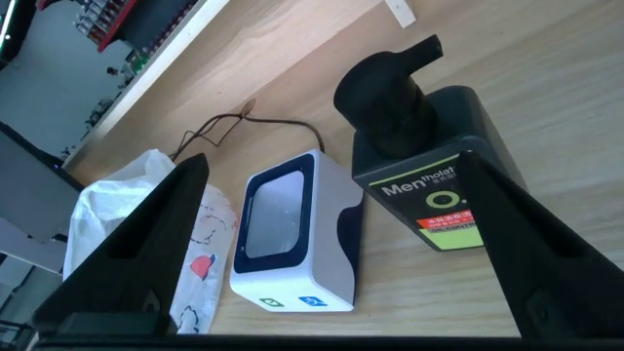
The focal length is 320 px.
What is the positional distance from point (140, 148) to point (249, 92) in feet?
1.213

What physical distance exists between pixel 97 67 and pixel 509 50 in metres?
6.036

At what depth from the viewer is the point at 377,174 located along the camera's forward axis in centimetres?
14.4

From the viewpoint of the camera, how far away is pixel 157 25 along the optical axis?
209.1 centimetres

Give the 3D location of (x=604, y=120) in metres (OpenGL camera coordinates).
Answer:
(0.169, 0.033, -0.183)

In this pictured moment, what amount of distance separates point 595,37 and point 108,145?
0.887 meters

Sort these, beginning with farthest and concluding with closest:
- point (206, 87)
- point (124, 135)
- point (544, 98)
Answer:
point (124, 135) > point (206, 87) > point (544, 98)

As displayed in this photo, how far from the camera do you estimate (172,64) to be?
22.78 inches

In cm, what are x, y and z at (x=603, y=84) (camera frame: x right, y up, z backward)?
(17.8, 5.6, -19.4)

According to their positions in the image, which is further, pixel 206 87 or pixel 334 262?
pixel 206 87

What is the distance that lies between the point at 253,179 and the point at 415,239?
0.148 meters

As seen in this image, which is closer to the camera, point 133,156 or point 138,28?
point 133,156

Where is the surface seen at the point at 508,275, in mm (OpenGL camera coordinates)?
(56, -28, -89)

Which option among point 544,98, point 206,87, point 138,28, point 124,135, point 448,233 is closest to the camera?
point 448,233

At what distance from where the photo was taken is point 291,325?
0.871 feet

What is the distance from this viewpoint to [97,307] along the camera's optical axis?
0.063 meters

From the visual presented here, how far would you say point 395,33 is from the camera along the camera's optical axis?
377 mm

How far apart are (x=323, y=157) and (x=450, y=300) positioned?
0.418ft

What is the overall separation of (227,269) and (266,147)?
17.9 centimetres

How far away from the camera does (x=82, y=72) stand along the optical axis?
16.188ft

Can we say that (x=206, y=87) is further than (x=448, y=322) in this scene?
Yes

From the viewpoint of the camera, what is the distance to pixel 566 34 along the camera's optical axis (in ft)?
0.747

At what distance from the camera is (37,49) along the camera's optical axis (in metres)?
4.510
